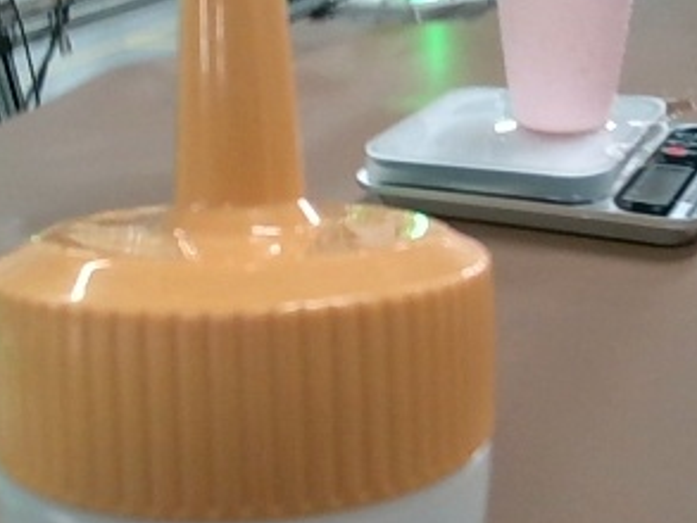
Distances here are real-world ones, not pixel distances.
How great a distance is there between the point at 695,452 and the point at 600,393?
0.047 m

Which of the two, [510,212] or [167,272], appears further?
[510,212]

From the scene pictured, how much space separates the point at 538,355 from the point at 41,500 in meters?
0.327

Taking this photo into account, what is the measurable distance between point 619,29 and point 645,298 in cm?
16.1

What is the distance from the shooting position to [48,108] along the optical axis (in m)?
0.854

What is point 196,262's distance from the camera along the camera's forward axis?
79 mm

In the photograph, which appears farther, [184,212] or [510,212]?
[510,212]

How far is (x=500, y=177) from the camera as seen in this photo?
486 mm

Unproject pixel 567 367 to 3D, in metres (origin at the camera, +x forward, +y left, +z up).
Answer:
(0.376, -0.089, -0.043)

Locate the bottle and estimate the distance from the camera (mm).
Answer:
(236,483), 71 mm

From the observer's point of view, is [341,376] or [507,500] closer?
[341,376]

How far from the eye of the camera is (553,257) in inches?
18.30

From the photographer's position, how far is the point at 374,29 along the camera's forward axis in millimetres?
1017

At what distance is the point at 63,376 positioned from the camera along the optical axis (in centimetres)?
7.3

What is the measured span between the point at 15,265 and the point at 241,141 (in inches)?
0.94

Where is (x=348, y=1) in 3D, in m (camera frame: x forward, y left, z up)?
(1.100, 0.000, 0.312)

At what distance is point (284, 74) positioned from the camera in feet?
0.301

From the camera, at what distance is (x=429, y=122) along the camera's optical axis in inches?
22.18
